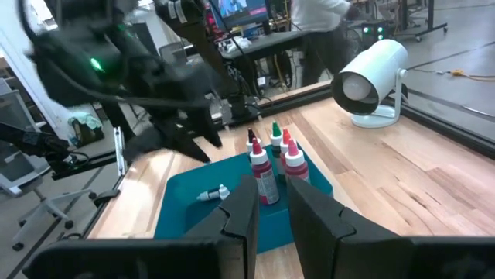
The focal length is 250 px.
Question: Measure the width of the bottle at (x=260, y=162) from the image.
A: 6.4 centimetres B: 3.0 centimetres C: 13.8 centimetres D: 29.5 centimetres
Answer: B

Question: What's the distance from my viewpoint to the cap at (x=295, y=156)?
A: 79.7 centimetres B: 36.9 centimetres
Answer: B

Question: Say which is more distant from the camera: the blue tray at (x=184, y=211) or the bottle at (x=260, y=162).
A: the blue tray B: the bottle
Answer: A

